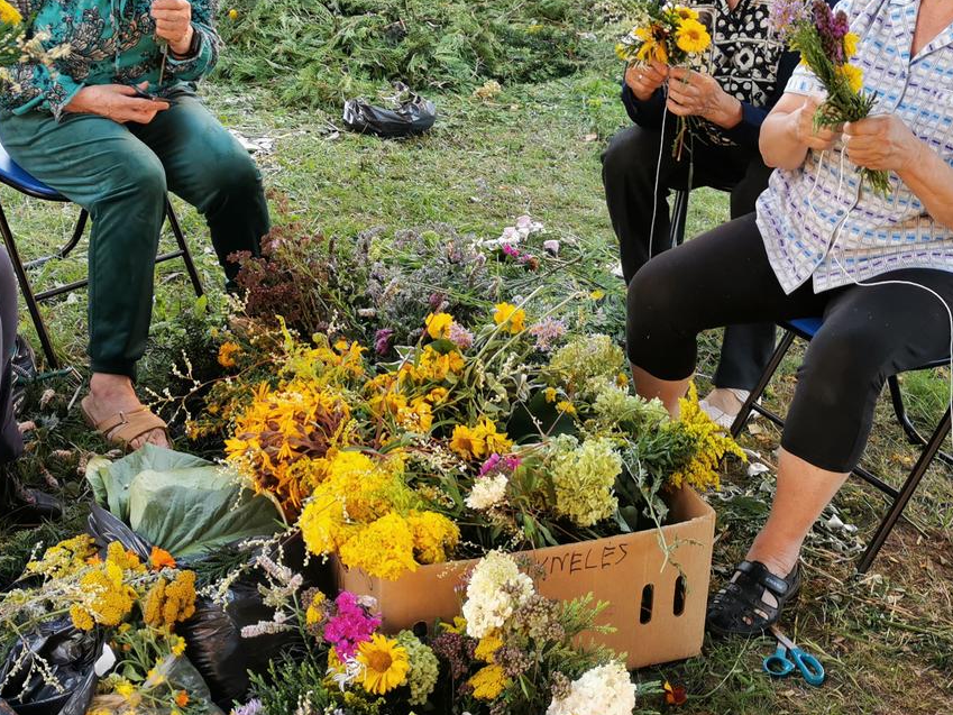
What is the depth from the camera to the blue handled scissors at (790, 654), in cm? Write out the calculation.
Edge pixels: (764, 658), (826, 677)
True size parallel to the image plane ≈ 13.7 cm
Size in the image = √((826 - 764)² + (677 - 658)²) = 65 px
Focal length ≈ 1220 px
Distance from the camera = focal length · true size / size in the image = 1220 · 13.7 / 65 = 257.1 cm
